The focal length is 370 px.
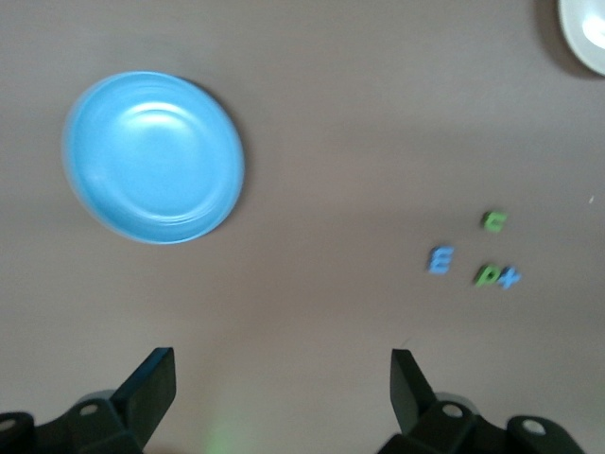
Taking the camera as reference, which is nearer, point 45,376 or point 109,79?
point 109,79

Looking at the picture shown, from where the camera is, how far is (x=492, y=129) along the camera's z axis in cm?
44.9

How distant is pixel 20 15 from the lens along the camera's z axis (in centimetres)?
38.9

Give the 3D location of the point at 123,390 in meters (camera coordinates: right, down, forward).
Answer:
(-0.058, 0.051, 0.117)

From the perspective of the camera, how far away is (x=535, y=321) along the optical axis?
55.1 centimetres

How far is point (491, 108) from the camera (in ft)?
1.446

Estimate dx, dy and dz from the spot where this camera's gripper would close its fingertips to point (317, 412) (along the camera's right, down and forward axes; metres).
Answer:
(0.029, 0.234, 0.431)

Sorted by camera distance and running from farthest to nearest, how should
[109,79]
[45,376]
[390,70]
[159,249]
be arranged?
[45,376], [159,249], [390,70], [109,79]

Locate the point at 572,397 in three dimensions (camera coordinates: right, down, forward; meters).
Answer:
(0.445, 0.278, 0.606)

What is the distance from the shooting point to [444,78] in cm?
42.7

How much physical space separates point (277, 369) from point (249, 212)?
0.833 feet

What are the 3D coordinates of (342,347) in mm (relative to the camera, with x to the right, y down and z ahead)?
(56, 176, 552)

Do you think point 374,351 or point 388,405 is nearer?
point 374,351

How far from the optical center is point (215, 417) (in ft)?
1.933

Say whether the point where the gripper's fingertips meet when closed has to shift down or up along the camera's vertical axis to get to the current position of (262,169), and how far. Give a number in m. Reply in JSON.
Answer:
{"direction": "up", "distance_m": 0.138}

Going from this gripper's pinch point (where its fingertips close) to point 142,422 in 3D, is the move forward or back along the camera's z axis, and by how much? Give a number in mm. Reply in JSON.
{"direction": "back", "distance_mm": 42}

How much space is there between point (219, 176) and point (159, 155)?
7.6 cm

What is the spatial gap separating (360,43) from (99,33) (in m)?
0.288

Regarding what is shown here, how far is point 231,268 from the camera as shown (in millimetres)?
498

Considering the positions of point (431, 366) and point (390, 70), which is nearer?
point (390, 70)

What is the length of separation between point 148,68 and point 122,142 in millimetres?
91

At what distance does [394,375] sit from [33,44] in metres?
0.493

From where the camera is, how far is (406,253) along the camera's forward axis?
19.78 inches

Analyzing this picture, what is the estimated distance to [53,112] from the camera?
422 millimetres

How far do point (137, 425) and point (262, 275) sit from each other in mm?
385

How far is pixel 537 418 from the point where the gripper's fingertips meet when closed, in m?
0.099

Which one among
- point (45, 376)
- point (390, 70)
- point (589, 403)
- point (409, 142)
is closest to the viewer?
point (390, 70)
